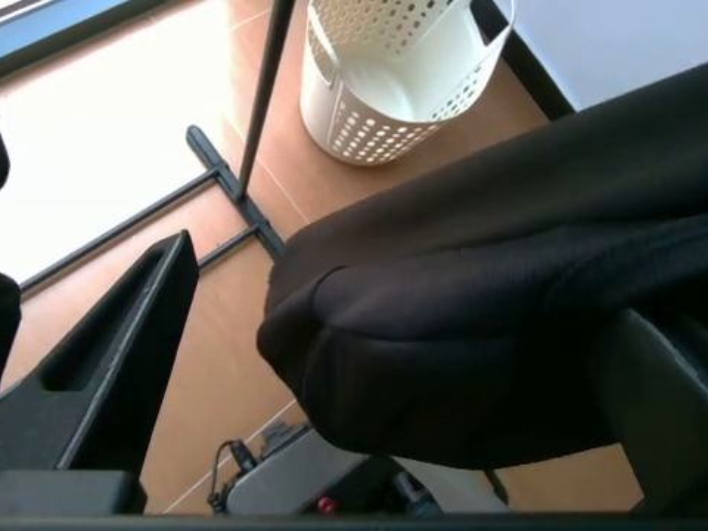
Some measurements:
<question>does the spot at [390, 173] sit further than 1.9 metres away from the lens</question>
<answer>nope</answer>
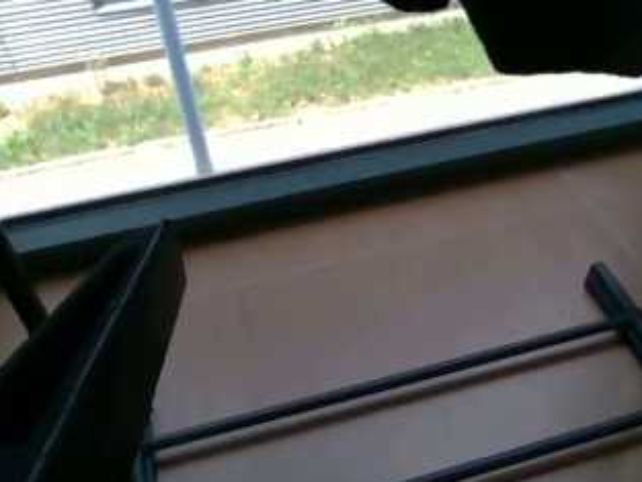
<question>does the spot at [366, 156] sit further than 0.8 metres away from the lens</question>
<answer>yep</answer>
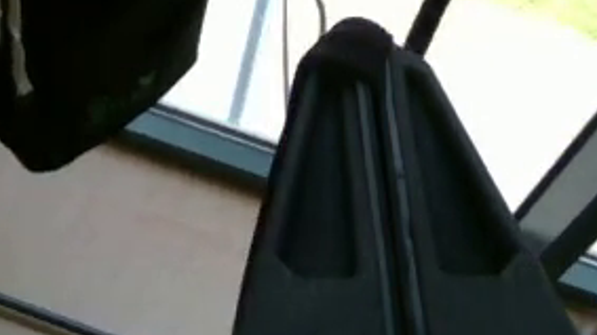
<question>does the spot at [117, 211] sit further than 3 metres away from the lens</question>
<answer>nope</answer>
